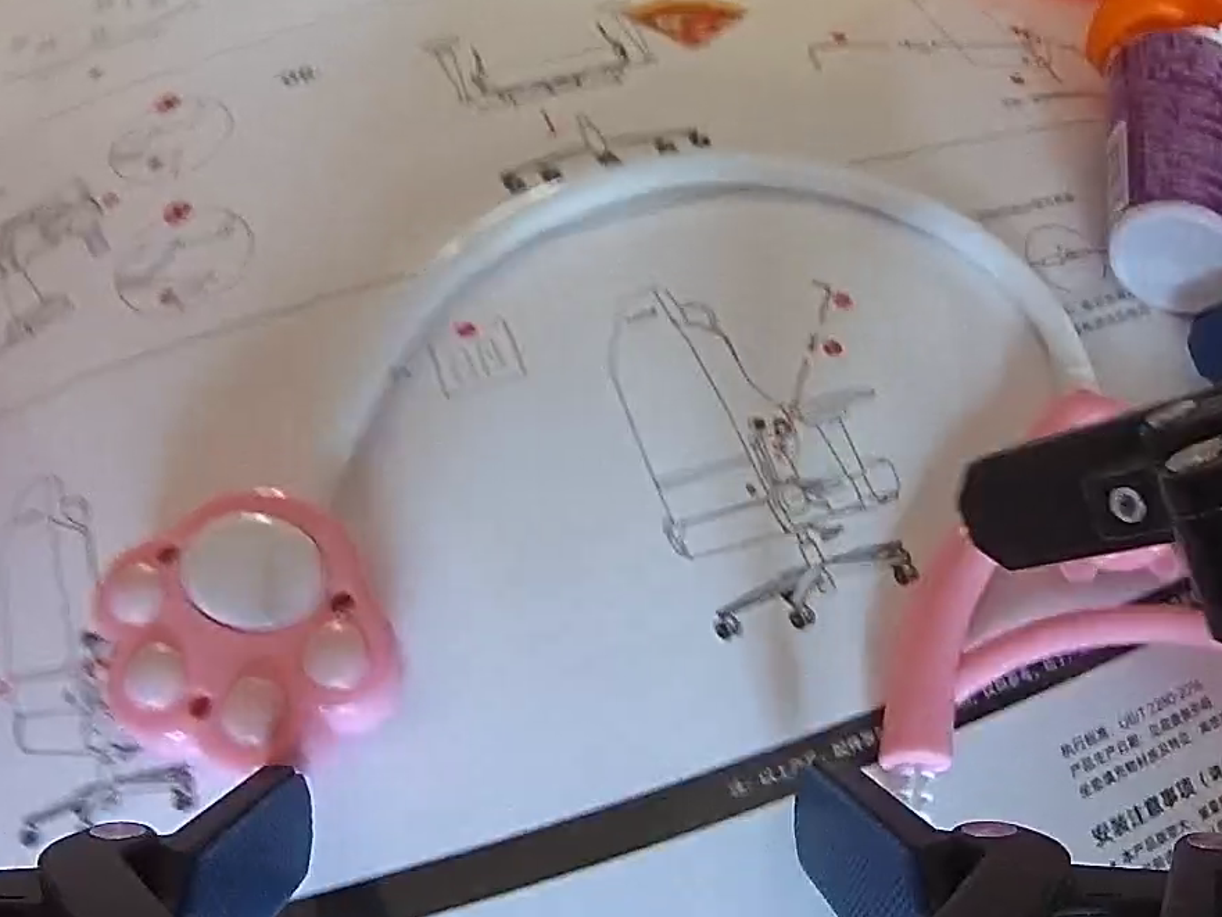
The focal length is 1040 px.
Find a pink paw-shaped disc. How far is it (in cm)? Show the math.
Pixel: (246, 636)
Edges: (175, 527), (307, 760)
Size in the image = √((307 − 175)² + (760 − 527)²) = 268 px
Actual size ≈ 4.7 cm
Depth = focal length × actual size ÷ size in the image = 1040 × 4.7 ÷ 268 = 18.2 cm
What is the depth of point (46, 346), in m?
0.224
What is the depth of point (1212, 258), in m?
0.191
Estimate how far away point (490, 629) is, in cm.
18.7
